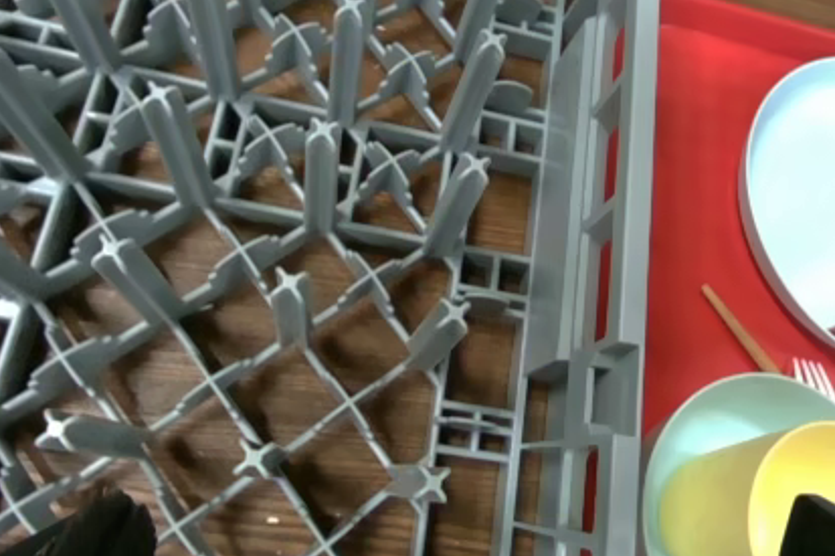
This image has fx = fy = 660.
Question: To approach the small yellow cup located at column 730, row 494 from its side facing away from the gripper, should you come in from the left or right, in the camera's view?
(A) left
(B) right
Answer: (B)

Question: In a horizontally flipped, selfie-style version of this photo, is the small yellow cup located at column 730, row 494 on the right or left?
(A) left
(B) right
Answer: (A)

